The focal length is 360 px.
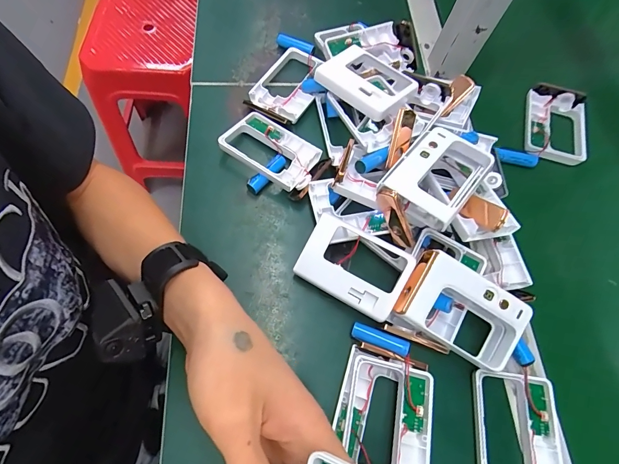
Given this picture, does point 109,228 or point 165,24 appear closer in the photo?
point 109,228

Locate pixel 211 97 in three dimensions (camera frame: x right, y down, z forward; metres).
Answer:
(-0.119, -0.161, 0.423)

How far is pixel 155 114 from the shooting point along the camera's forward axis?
4.083 feet

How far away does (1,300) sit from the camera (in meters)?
0.195

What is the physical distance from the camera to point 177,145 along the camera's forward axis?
4.316 ft

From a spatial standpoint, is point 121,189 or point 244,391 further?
point 121,189

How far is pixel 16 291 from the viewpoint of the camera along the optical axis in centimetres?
20.3

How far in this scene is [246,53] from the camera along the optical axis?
44.5 centimetres

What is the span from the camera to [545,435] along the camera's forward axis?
1.012 ft

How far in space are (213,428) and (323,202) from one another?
22.8 centimetres

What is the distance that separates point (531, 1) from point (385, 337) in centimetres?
97.2

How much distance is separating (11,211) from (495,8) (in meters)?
0.469

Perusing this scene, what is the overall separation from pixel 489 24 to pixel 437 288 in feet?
1.010

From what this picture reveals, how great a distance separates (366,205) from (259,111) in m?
0.168

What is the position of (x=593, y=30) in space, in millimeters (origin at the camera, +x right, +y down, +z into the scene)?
(652, -464, 857)

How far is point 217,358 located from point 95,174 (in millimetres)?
226

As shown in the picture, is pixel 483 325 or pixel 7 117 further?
pixel 483 325

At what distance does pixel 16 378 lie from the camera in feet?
0.723

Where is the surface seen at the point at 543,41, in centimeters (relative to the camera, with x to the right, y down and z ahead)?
(59.0, -48.2, 93.3)

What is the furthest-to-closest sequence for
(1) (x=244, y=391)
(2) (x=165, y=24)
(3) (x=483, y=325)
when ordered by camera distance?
(2) (x=165, y=24), (3) (x=483, y=325), (1) (x=244, y=391)

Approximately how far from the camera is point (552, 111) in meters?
0.471

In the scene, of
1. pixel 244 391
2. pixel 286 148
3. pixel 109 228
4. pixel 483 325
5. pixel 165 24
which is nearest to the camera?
pixel 244 391

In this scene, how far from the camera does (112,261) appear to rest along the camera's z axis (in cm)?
29.5
